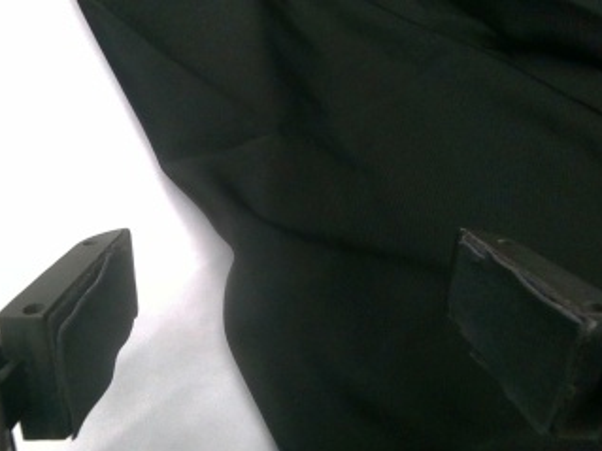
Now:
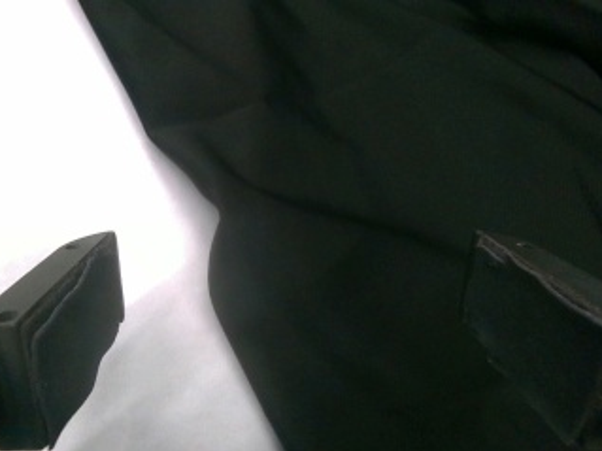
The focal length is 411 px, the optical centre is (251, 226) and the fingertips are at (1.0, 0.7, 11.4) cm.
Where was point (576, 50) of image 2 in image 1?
out of view
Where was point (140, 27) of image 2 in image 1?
[152, 58]
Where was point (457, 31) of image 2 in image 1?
[475, 48]
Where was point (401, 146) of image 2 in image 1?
[416, 170]
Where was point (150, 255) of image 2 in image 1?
[164, 289]
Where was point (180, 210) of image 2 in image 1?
[195, 246]
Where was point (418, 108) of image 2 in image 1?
[433, 130]
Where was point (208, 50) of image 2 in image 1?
[219, 79]
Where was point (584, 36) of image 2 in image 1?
out of view
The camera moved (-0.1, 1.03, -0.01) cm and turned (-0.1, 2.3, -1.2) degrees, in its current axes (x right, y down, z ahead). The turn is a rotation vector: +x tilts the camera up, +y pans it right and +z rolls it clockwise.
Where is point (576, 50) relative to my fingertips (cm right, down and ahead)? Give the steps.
In image 1: out of view, so can't triangulate
Depth by eye ≈ 17.2 cm
Right of the camera ≈ 13.8 cm
Down from the camera ≈ -7.5 cm
From the fingertips = (right, down, depth) - fingertips = (13.8, -7.5, 17.2) - (1.0, 0.7, 11.4) = (12.8, -8.2, 5.8) cm
If I closed now, would that point be between the fingertips? no
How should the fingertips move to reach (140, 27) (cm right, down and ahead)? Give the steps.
In image 1: (152, 58)
Lens distortion: small
Corrected for the turn = (152, 58) rotated by (0.1, -2.3, 1.2) degrees = (138, 53)
Shift in y = 53 - 27 = 26 px
Pixels from centre = 53 - 226 = -173 px
Depth = (focal length · move down - pixels from centre · move ahead) / shift = (411 · 1.03 - (-173) · (-0.01)) / 26 = (423.33 - 1.73) / 26 = 421.6 / 26 = 16.2 cm
Right of the camera = (x - centre x) · depth / focal length = (140 - 251) · 16.2 / 411 = -4.4 cm
Down from the camera = (y - centre y) · depth / focal length = (27 - 226) · 16.2 / 411 = -7.8 cm
From the fingertips = (right, down, depth) - fingertips = (-4.4, -7.8, 16.2) - (1.0, 0.7, 11.4) = (-5.4, -8.5, 4.8) cm
If I closed now, would that point be between the fingertips? no
